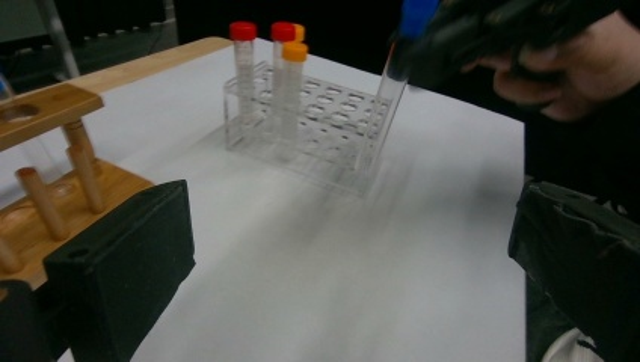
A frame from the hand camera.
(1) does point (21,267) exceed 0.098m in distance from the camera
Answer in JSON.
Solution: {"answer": true}
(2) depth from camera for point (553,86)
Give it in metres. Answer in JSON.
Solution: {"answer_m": 0.229}
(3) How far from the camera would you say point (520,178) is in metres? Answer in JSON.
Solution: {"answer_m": 0.380}
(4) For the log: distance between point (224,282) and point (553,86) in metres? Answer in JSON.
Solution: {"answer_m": 0.270}
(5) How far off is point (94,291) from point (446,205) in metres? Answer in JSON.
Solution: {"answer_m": 0.316}
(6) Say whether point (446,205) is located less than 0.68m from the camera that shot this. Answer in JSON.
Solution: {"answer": true}
